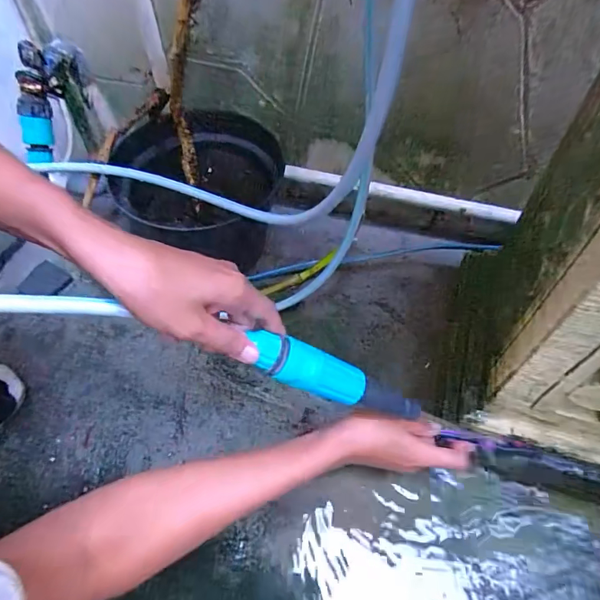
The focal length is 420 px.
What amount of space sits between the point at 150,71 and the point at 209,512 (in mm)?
582

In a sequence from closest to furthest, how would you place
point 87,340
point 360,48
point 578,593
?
1. point 578,593
2. point 360,48
3. point 87,340

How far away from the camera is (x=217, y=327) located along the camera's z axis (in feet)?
0.903

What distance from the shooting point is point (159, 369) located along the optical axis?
22.41 inches

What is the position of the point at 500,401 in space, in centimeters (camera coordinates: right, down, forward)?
(19.4, 9.8, 42.0)

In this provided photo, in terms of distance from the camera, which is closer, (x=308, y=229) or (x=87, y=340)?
(x=87, y=340)

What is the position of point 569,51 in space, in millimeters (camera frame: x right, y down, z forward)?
(290, -267, 462)

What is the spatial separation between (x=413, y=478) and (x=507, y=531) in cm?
10.5

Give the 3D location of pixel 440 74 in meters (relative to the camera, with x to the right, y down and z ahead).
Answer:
(0.170, -0.274, 0.517)

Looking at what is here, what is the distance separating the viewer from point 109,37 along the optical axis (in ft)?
1.949

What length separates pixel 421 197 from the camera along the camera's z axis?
63.5cm

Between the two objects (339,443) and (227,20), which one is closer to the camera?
(339,443)

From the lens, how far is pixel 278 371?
0.313 metres

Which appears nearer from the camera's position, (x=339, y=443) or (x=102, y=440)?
(x=339, y=443)

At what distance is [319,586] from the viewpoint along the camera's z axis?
1.446ft

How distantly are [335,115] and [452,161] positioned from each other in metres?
0.175

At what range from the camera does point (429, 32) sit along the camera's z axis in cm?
47.3

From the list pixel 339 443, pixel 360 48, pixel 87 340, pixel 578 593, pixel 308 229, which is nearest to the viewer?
pixel 339 443

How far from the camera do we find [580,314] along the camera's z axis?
28.7cm

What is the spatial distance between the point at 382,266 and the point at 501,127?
247 mm

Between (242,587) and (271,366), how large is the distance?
282 millimetres

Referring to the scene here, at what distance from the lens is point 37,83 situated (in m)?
0.493
